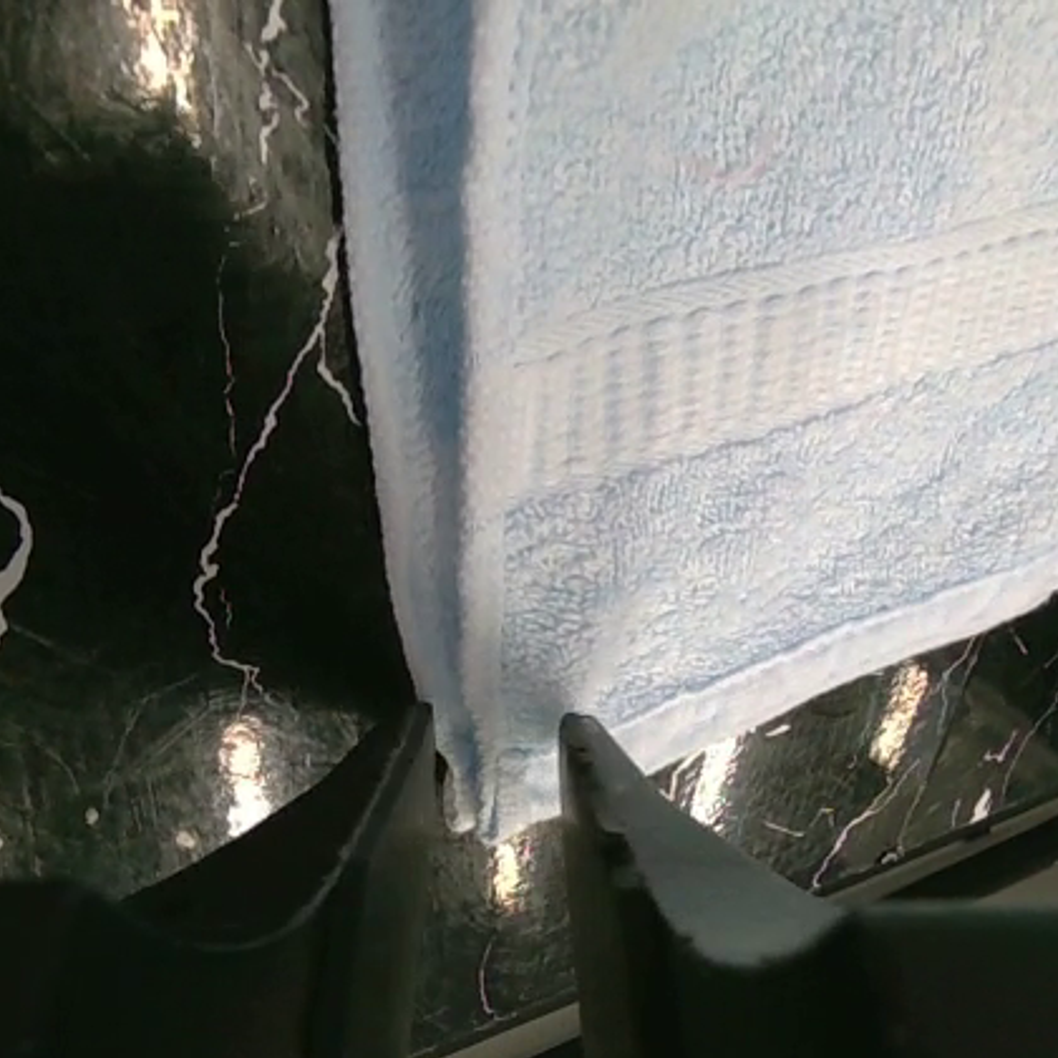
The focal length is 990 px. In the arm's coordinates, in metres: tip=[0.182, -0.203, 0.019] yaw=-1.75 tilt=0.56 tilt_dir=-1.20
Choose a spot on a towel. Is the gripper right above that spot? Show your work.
Towel: pixel (802, 333)
Spot straight below the gripper: (472, 713)
Error right in the picture: about 0.054 m
Error up in the picture: about 0.054 m
Picture right, in the arm's axes = (cos(yaw), sin(yaw)) = (cos(-1.75), sin(-1.75)) = (-0.178, -0.984)
Picture up, in the arm's axes = (-sin(yaw), cos(yaw)) = (0.984, -0.178)
Move = error right * picture right + error up * picture up = 0.054 * (-0.178, -0.984) + 0.054 * (0.984, -0.178) = (0.044, -0.063) m
Goal = tip + move = (0.182, -0.203) + (0.044, -0.063) = (0.226, -0.266) m
Length of the move = sqrt(0.044^2 + (-0.063)^2) = 0.077 m
Lined up (within 0.02 m)? 0.077 >= 0.02, so no
